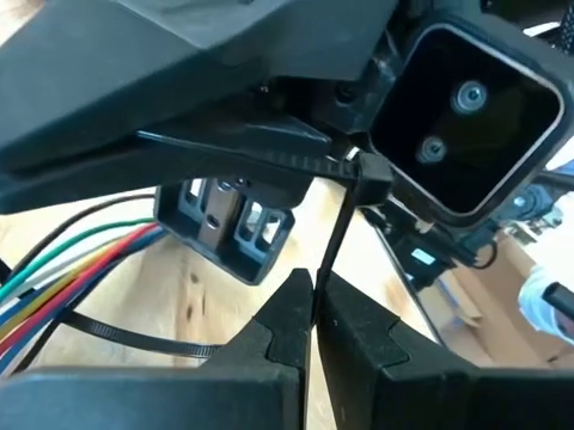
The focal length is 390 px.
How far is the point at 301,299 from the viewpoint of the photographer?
0.082m

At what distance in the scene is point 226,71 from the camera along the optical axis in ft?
0.229

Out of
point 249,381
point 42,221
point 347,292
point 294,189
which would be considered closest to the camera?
point 249,381

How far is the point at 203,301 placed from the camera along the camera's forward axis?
175 mm

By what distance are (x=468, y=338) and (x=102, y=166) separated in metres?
2.989

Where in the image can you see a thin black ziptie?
[348, 197]

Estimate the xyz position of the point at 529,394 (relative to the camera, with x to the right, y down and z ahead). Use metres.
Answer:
(0.022, 0.016, 0.035)

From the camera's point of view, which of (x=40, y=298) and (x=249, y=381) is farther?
(x=40, y=298)

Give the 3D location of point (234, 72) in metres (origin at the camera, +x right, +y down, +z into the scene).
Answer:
(-0.010, -0.027, 0.072)

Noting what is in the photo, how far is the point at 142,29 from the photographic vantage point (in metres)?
0.062

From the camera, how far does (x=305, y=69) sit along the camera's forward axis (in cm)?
8.4

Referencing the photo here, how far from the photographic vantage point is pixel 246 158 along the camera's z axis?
3.58 inches

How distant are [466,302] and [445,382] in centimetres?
307.1

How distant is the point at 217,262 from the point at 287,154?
7.5 centimetres

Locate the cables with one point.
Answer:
[56,281]

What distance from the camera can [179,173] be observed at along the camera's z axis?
0.256 feet

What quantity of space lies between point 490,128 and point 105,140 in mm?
97

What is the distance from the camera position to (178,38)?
0.063 meters

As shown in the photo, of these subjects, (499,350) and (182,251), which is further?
(499,350)
